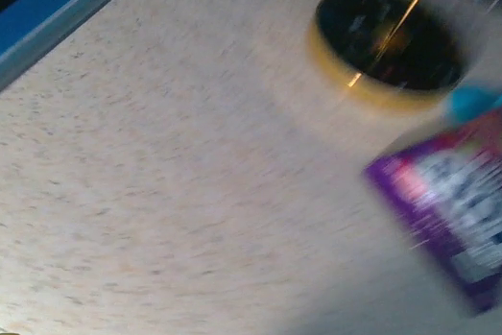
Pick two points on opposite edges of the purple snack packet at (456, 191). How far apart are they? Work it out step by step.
True span: about 12.8 cm
Edge pixels: (434, 136), (497, 291)
Span in the image = sqrt((497 - 434)^2 + (291 - 136)^2) = 167 px
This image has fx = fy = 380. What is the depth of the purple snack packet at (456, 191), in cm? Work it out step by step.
Distance = focal length * true span / span in the image = 380 * 12.8 / 167 = 29.1 cm
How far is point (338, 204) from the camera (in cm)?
29.8
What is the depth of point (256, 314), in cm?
25.4
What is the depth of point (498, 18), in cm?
42.9
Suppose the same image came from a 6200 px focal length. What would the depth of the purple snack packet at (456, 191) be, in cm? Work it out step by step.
Distance = focal length * true span / span in the image = 6200 * 12.8 / 167 = 475.2 cm
